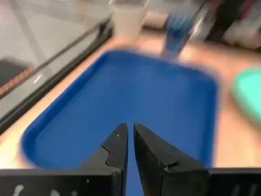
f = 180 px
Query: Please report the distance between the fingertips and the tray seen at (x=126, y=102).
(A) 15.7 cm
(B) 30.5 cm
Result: B
